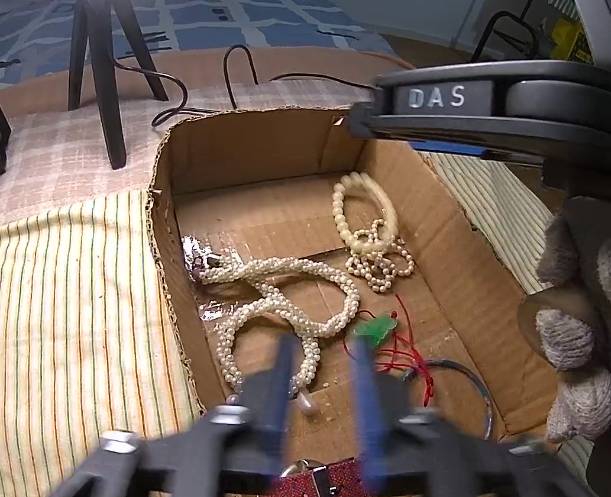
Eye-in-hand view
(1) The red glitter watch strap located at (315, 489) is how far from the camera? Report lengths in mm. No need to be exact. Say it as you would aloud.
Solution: One hundred ten millimetres
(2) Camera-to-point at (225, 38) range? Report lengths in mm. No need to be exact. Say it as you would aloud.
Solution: Five hundred one millimetres
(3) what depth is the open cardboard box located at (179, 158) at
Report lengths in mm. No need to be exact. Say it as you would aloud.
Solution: Two hundred thirty-two millimetres
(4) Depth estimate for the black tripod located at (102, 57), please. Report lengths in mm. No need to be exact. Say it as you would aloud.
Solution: Two hundred thirty-two millimetres
